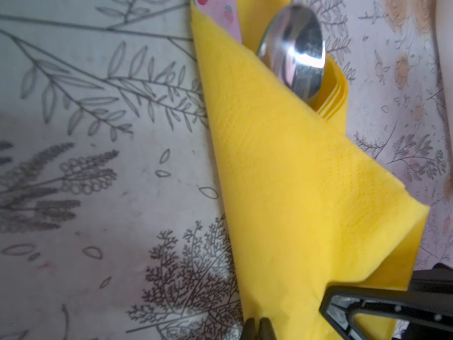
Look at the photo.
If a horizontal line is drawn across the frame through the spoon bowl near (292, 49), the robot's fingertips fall below it.
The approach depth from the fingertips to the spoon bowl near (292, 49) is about 32 mm.
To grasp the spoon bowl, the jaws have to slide right.
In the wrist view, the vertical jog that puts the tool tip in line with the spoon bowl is 94 mm up.
